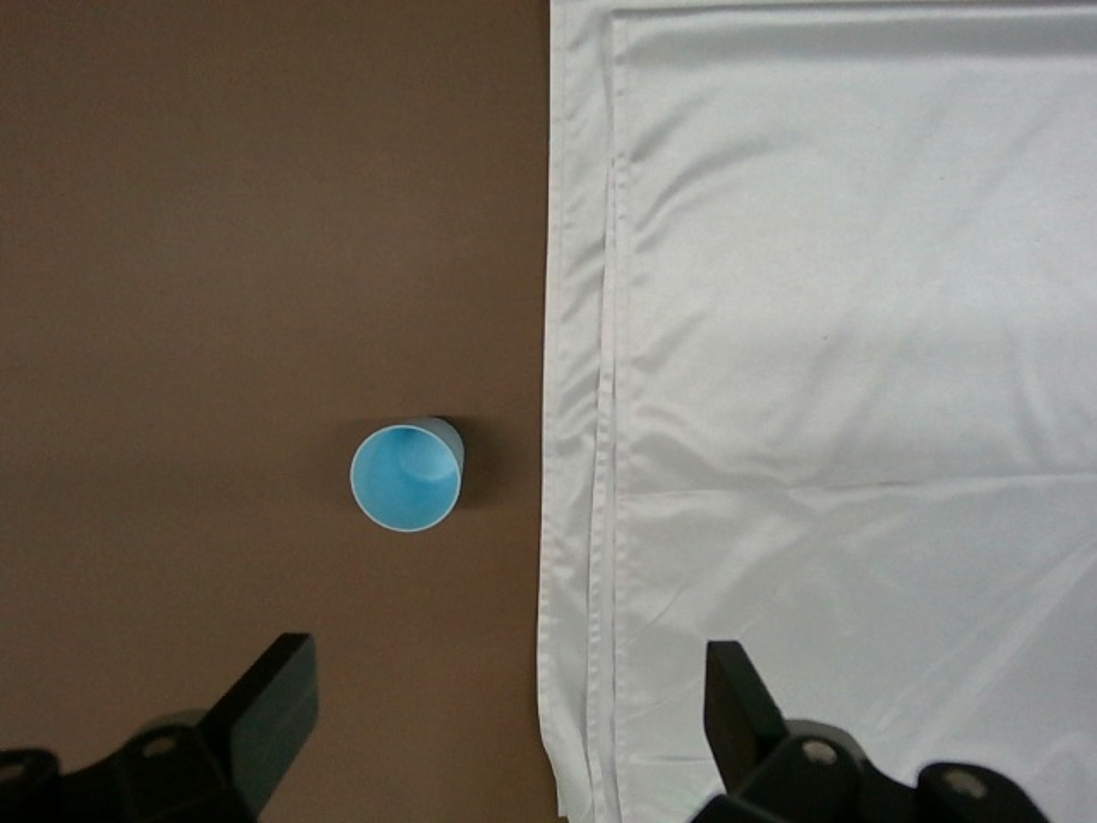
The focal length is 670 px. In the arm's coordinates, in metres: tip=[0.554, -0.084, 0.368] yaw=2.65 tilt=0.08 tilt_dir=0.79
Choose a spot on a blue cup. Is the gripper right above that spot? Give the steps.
Blue cup: at (407, 477)
Spot straight below the gripper: (552, 419)
Gap right in the picture: about -0.118 m
Gap up in the picture: about -0.046 m
Picture right, in the arm's axes = (cos(yaw), sin(yaw)) = (cos(2.65), sin(2.65)) = (-0.882, 0.472)
Picture up, in the arm's axes = (-sin(yaw), cos(yaw)) = (-0.472, -0.882)
Move = gap right * picture right + gap up * picture up = -0.118 * (-0.882, 0.472) + (-0.046) * (-0.472, -0.882) = (0.126, -0.015) m
Goal = tip + move = (0.554, -0.084) + (0.126, -0.015) = (0.680, -0.099) m
Length of the move = sqrt(0.126^2 + (-0.015)^2) = 0.127 m
Lined up (within 0.02 m)? 0.127 >= 0.02, so no
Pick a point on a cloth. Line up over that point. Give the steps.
Cloth: at (823, 343)
Spot straight below the gripper: (552, 419)
Gap right in the picture: about 0.212 m
Gap up in the picture: about 0.057 m
Picture right, in the arm's axes = (cos(yaw), sin(yaw)) = (cos(2.65), sin(2.65)) = (-0.882, 0.472)
Picture up, in the arm's axes = (-sin(yaw), cos(yaw)) = (-0.472, -0.882)
Move = gap right * picture right + gap up * picture up = 0.212 * (-0.882, 0.472) + 0.057 * (-0.472, -0.882) = (-0.214, 0.050) m
Goal = tip + move = (0.554, -0.084) + (-0.214, 0.050) = (0.340, -0.034) m
Length of the move = sqrt((-0.214)^2 + 0.050^2) = 0.220 m
Lined up before moving (within 0.02 m)? 0.220 >= 0.02, so no
